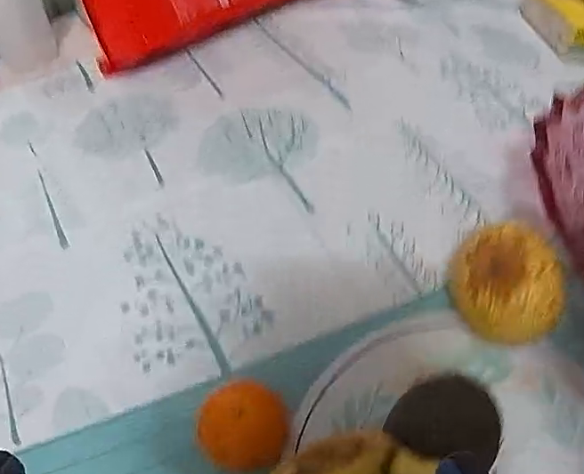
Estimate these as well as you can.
(1) What is the distance between the camera and the point at x=580, y=294? Tell me briefly.
Solution: About 13.1 inches from the camera.
(2) Based on this photo, what's the distance between the point at x=311, y=340 and the point at x=539, y=50? Tell me briefly.
Solution: About 17.3 inches.
(3) Compared with the point at x=339, y=76, is the point at x=417, y=21 farther from the camera?
Solution: Yes
